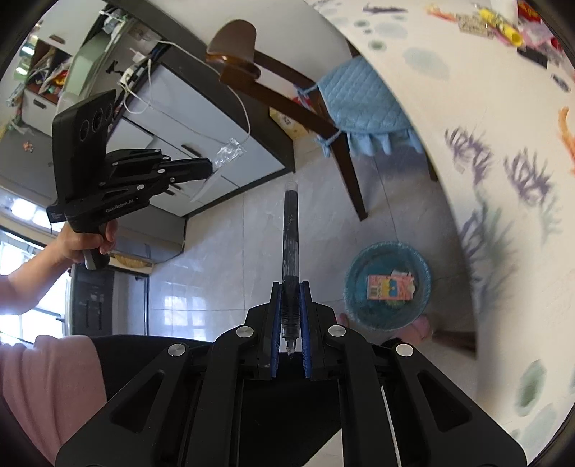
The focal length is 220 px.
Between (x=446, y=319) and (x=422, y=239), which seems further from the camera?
(x=422, y=239)

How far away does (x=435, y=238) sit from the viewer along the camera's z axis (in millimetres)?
723

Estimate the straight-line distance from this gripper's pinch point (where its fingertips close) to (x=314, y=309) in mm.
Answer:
35

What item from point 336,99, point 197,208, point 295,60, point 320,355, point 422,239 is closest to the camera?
point 320,355

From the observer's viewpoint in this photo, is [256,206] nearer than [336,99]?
No

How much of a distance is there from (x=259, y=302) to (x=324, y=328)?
1.04m

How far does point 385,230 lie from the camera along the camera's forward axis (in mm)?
842

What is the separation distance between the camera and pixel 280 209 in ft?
3.82

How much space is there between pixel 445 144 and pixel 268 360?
0.18 metres

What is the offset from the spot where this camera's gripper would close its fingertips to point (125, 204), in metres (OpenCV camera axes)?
(-0.136, -0.061, 0.012)

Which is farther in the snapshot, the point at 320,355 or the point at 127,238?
the point at 127,238

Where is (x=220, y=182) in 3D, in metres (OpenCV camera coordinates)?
(-0.409, -0.302, 1.214)

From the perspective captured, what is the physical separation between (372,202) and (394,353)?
0.92 metres

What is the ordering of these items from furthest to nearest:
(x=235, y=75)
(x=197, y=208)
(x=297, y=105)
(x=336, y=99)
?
(x=197, y=208) > (x=336, y=99) > (x=297, y=105) > (x=235, y=75)

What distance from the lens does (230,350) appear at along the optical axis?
0.07 metres

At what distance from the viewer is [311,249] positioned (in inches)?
39.41

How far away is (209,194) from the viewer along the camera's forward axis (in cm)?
132.2

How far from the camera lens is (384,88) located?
517 millimetres

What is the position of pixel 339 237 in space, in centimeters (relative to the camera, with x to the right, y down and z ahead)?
(21.1, 1.3, 94.5)

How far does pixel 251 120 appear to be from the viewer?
903 mm

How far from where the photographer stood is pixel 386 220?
85.2cm

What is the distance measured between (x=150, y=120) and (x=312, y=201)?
0.85m

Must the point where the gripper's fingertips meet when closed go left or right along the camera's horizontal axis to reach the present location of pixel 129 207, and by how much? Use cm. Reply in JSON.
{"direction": "left", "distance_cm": 13.4}

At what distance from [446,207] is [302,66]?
0.94 meters

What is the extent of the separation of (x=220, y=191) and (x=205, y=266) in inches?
19.77

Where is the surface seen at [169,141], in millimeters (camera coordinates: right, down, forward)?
(-557, -430, 841)

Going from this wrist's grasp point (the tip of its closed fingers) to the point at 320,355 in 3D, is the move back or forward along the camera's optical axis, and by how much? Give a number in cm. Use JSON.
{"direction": "back", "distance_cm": 5.9}
